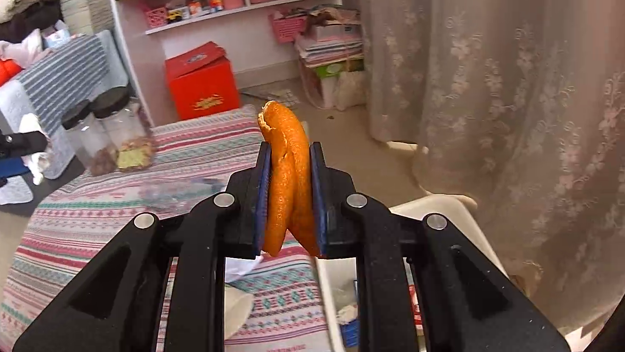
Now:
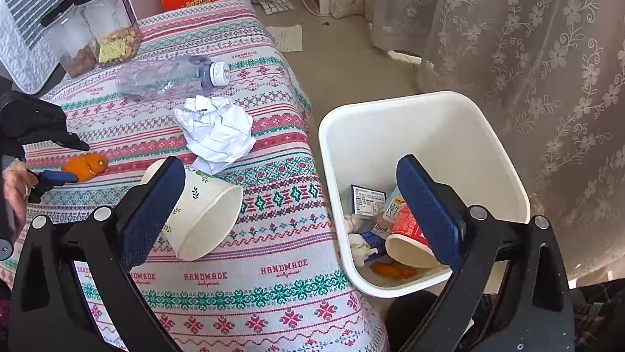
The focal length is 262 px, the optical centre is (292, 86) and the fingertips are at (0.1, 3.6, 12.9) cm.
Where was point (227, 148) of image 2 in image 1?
[239, 263]
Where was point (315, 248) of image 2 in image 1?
[311, 336]
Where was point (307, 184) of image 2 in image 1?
[305, 289]
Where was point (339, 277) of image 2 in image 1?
out of view
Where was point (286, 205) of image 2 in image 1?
[288, 305]
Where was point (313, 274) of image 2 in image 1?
out of view
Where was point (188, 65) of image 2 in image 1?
[202, 184]
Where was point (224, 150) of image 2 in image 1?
[236, 264]
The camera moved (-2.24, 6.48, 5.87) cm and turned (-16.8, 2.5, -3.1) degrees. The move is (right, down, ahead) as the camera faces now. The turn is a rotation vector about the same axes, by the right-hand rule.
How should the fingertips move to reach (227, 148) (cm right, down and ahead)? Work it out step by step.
Match in image 1: (239, 263)
Lens distortion: too large to triangulate
Estimated depth ≈ 23.9 cm
Right of the camera ≈ -6.2 cm
Down from the camera ≈ 5.9 cm
Offset = (right, down, depth) - fingertips = (-6.2, 5.9, 23.9) - (0.1, 3.6, 12.9) = (-6.3, 2.3, 11.0) cm
Is that point where the fingertips would close? no
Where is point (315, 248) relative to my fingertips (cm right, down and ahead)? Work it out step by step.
Match in image 1: (311, 336)
Lens distortion: too large to triangulate
Estimated depth ≈ 19.3 cm
Right of the camera ≈ 1.9 cm
Down from the camera ≈ 13.9 cm
Offset = (right, down, depth) - fingertips = (1.9, 13.9, 19.3) - (0.1, 3.6, 12.9) = (1.8, 10.3, 6.4) cm
Is that point where the fingertips would close? no
